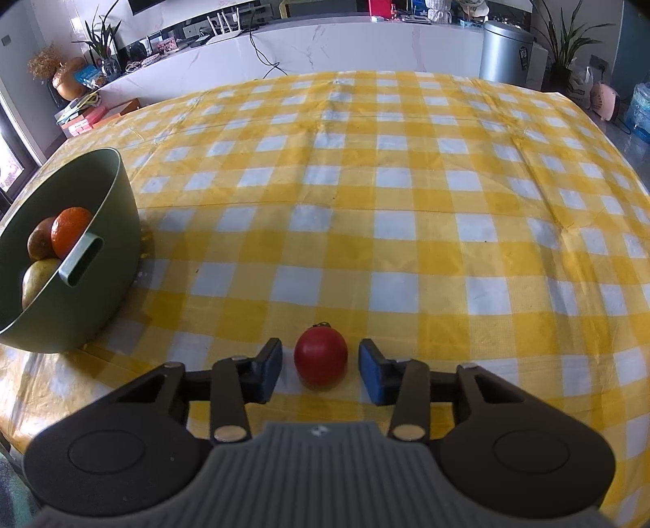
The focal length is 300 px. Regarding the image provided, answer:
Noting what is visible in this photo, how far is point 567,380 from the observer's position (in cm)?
13.0

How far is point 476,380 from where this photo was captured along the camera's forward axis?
0.259 feet

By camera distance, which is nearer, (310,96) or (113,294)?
(113,294)

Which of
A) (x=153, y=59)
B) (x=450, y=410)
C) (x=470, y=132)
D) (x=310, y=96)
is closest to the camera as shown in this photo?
(x=450, y=410)

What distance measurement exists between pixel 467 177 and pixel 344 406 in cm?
21.1

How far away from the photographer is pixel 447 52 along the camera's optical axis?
1144 mm

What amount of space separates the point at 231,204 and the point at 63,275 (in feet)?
0.511

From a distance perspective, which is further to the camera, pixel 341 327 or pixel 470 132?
pixel 470 132

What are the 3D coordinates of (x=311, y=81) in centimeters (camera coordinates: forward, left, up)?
(38.7, 1.3, 28.3)

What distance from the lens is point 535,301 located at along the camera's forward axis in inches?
6.38

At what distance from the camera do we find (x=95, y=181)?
0.749ft

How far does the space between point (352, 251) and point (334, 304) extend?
0.137ft

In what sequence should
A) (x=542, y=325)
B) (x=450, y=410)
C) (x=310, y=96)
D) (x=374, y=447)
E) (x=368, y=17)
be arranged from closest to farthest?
(x=374, y=447) < (x=450, y=410) < (x=542, y=325) < (x=310, y=96) < (x=368, y=17)

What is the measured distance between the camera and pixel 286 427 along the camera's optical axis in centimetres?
5.9

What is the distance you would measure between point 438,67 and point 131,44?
6.644 ft

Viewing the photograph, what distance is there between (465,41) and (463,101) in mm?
1322

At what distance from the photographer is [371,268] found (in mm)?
197

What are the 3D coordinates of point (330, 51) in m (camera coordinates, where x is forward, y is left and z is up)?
(1.255, -0.049, 1.131)

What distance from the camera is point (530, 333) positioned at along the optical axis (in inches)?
5.99

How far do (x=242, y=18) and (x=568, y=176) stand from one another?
182.6 cm

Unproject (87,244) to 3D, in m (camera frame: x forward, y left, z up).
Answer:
(0.131, 0.129, 0.016)

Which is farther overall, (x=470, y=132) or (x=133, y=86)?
(x=133, y=86)

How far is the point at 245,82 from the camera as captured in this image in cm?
42.6
